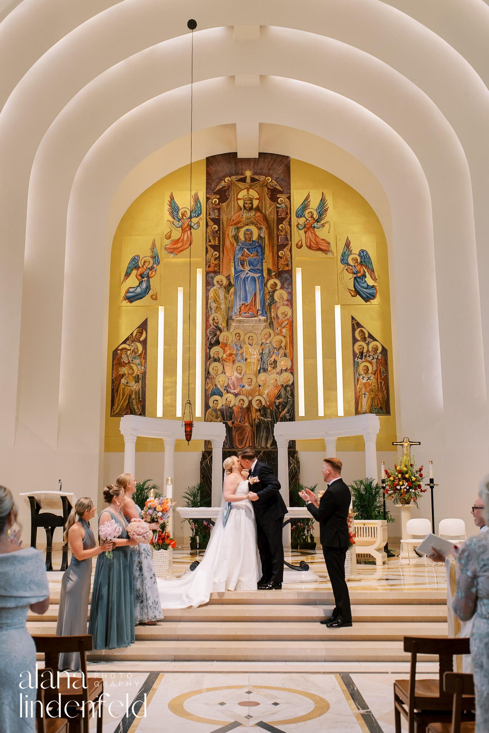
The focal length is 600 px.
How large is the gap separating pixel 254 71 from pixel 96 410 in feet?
27.6

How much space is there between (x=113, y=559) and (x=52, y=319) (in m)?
8.05

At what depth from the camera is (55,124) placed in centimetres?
1304

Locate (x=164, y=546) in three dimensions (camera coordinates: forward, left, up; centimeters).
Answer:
(921, 122, -275)

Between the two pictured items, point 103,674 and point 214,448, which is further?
point 214,448

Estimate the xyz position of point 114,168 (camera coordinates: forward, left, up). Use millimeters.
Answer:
(14875, 3207, 4899)

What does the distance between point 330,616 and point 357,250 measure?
12276 millimetres

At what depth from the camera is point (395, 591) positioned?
299 inches

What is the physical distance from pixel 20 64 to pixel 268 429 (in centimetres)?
1005

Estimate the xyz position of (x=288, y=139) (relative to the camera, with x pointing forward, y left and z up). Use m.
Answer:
(17.00, -1.25, 6.41)

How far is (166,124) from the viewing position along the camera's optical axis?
48.6 ft

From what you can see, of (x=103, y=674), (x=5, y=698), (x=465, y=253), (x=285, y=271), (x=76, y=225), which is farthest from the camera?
(x=285, y=271)

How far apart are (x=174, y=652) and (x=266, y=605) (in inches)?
65.3

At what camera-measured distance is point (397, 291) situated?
585 inches

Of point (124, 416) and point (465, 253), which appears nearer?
point (465, 253)

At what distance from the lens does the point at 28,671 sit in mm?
2729

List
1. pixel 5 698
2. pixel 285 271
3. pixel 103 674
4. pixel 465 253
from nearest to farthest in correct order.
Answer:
pixel 5 698, pixel 103 674, pixel 465 253, pixel 285 271

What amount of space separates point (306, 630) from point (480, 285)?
706cm

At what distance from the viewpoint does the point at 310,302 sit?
668 inches

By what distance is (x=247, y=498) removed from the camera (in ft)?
25.4

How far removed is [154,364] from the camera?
16625mm

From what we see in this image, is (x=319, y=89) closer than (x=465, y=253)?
No

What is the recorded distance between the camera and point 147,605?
6703 mm
